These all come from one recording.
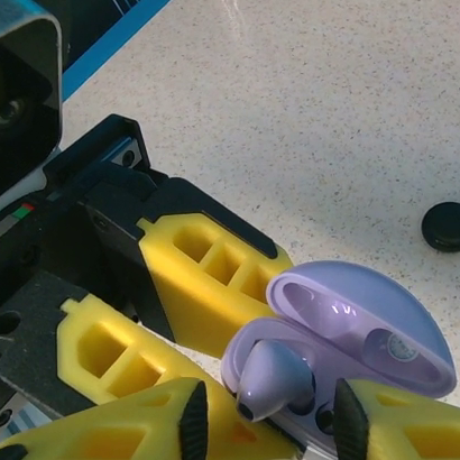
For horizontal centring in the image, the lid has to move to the left.
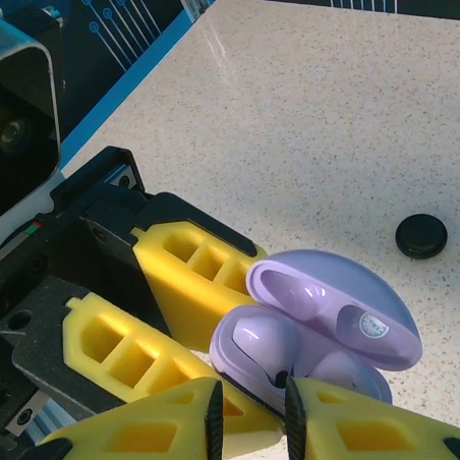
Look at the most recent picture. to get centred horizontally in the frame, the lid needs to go left.
